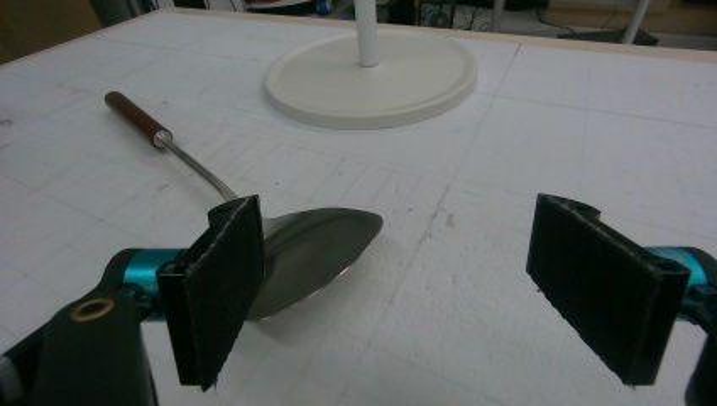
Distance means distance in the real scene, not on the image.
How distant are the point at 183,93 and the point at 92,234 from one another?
0.196m

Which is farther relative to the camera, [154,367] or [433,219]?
[433,219]

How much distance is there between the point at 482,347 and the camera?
159 mm

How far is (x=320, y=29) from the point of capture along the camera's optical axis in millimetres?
493

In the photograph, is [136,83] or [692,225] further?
[136,83]

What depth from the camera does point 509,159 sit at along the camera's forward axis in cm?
25.5

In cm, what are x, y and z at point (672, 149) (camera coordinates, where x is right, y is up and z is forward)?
(21.5, 3.6, 25.0)

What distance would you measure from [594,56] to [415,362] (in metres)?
0.372

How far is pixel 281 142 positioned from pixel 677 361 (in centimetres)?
26.4

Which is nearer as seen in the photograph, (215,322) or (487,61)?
(215,322)

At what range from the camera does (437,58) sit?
362 millimetres

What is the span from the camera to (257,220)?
3.79 inches

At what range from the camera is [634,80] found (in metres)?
0.326

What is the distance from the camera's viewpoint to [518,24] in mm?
2320

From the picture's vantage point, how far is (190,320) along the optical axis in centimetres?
6.4

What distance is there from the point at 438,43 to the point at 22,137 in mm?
412

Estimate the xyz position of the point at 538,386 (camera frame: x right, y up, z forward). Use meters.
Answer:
(0.072, -0.074, 0.146)

